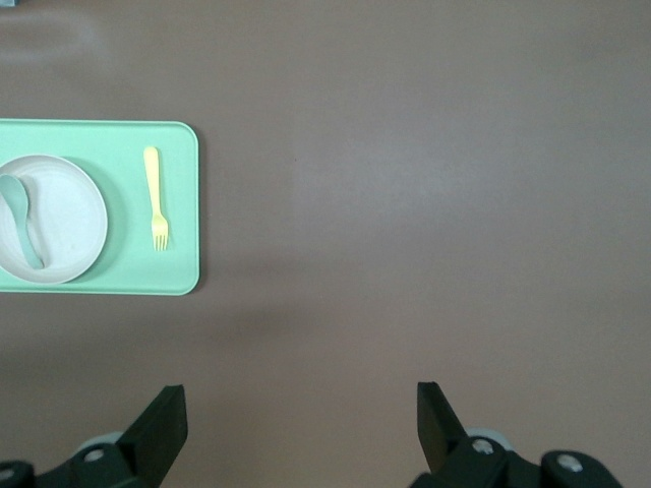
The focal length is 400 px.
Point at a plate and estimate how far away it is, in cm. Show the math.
Position in the image: (66, 219)
Edges: (53, 156), (53, 283)
Size in the image = 283 - 156 = 127 px
Real size ≈ 19.5 cm
Depth = focal length · real size / size in the image = 400 · 19.5 / 127 = 61.4 cm
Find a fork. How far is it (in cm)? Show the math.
Position in the image: (159, 224)
Edges: (151, 146), (162, 250)
Size in the image = √((162 - 151)² + (250 - 146)²) = 105 px
Real size ≈ 16.0 cm
Depth = focal length · real size / size in the image = 400 · 16.0 / 105 = 61.0 cm
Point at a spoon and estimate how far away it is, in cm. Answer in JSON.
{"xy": [12, 188], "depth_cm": 58.7}
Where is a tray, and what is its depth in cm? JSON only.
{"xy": [105, 147], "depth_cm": 59.9}
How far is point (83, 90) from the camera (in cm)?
59.5
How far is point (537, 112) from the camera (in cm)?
59.0
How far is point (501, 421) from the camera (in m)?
0.63
